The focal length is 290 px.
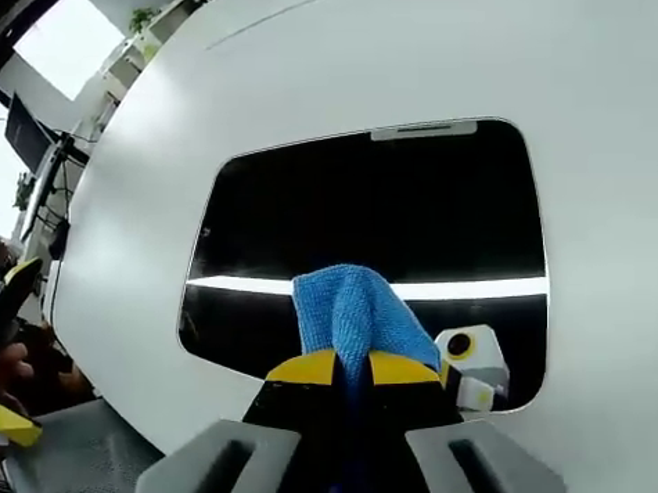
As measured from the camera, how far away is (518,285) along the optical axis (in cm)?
11.1

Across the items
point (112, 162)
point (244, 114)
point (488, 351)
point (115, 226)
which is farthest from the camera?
point (112, 162)

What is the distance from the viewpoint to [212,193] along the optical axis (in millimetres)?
218

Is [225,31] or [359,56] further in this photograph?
[225,31]

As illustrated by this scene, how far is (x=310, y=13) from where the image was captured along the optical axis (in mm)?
288

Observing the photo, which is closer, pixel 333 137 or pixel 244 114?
pixel 333 137

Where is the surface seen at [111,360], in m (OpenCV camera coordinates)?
(-0.217, 0.120, 0.216)

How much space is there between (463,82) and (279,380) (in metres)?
0.207

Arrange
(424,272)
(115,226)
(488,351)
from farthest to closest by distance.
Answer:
1. (115,226)
2. (424,272)
3. (488,351)

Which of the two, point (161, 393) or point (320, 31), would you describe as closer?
point (161, 393)

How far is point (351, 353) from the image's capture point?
100 millimetres

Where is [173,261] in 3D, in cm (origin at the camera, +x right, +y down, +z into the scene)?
(-12.7, 1.4, 21.6)

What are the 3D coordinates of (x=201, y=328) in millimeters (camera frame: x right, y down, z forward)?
(-85, 56, 177)

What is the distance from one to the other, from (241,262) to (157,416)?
0.493 ft

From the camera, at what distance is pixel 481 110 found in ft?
0.500

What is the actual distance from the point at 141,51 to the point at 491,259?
4.599 m

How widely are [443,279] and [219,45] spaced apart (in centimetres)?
47.5

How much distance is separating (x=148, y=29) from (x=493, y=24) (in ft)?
13.956

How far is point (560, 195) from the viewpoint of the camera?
118mm

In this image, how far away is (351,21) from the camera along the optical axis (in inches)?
9.64

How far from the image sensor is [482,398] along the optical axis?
0.101 m

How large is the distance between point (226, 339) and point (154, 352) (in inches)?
3.42

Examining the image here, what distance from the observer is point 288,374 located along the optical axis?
3.50 inches
